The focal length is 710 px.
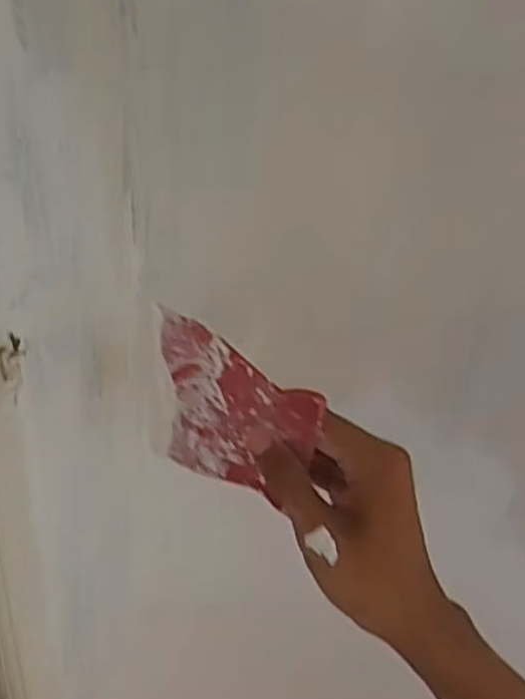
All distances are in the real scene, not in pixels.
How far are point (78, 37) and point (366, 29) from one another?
0.183m

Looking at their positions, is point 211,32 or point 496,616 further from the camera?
point 496,616

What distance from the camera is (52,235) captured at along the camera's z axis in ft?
1.560

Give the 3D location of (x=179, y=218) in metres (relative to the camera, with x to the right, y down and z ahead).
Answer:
(-0.061, -0.095, 0.524)

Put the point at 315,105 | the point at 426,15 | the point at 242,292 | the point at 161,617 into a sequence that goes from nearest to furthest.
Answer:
1. the point at 426,15
2. the point at 315,105
3. the point at 242,292
4. the point at 161,617

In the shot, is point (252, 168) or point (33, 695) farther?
point (33, 695)

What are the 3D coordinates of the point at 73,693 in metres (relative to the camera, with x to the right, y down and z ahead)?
(-0.171, 0.311, 0.606)

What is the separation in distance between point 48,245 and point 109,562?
30.1cm

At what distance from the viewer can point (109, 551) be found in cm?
61.8

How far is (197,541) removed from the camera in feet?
4.318

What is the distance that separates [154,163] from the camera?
52.2cm

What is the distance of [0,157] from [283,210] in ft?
0.584

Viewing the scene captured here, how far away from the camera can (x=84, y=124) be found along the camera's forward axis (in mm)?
485

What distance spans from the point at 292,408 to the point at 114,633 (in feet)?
1.369

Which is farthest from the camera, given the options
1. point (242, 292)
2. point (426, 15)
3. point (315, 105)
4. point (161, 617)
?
point (161, 617)

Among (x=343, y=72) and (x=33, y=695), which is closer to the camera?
(x=343, y=72)

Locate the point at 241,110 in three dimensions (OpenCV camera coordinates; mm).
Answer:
(-14, -154, 476)

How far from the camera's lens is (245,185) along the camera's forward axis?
48.7 cm

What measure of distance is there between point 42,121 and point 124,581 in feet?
1.368

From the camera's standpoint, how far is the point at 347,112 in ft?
1.435

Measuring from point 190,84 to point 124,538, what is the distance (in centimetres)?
38.9

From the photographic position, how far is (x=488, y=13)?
384mm

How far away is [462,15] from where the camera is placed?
39.2cm
